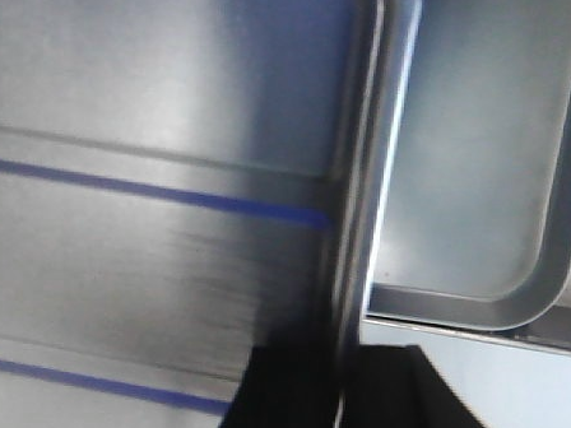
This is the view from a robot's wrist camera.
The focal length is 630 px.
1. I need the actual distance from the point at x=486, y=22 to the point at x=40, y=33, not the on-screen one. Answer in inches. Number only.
7.9
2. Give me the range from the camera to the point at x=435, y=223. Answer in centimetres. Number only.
27.8
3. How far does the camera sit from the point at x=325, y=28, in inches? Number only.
4.4
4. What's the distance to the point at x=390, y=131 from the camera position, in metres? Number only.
0.108
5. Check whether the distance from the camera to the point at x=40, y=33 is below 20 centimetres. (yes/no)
Yes.
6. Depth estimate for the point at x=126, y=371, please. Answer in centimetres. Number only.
13.7
